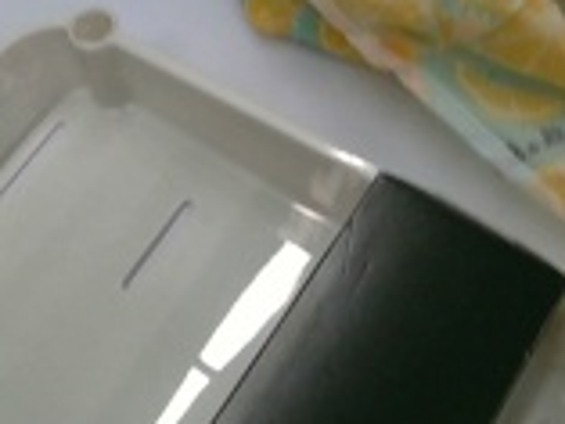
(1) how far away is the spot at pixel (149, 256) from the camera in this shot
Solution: 24.6 cm, roughly.
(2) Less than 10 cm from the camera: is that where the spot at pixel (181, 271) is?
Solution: no
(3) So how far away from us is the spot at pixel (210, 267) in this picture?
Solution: 24.4 cm from the camera.
